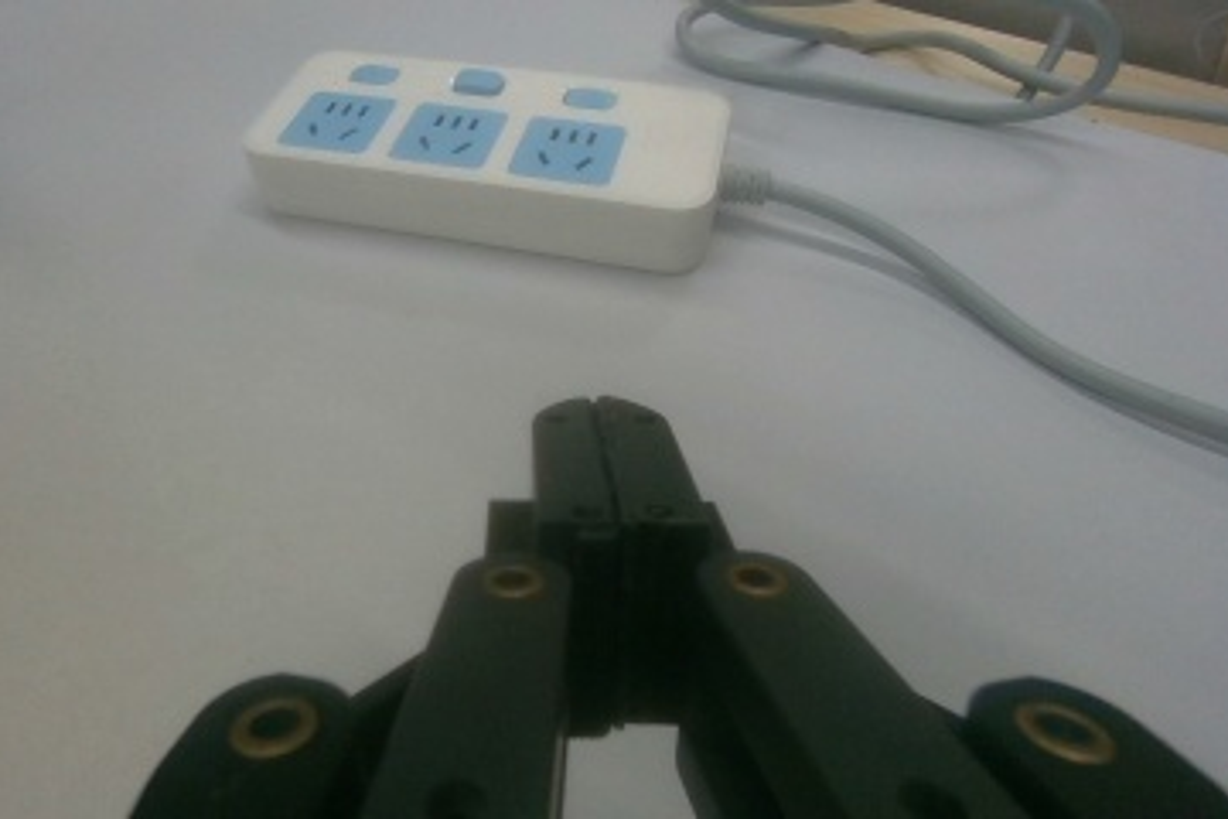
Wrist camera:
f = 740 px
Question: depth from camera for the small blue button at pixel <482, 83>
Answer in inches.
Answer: It's about 10.7 inches away.

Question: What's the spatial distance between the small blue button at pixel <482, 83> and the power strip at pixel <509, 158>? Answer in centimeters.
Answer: It comes to 4.4 centimeters.

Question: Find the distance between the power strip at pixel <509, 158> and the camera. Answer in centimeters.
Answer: Estimated at 24.8 centimeters.

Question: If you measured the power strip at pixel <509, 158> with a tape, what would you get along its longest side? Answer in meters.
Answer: I make the power strip at pixel <509, 158> about 0.163 meters.

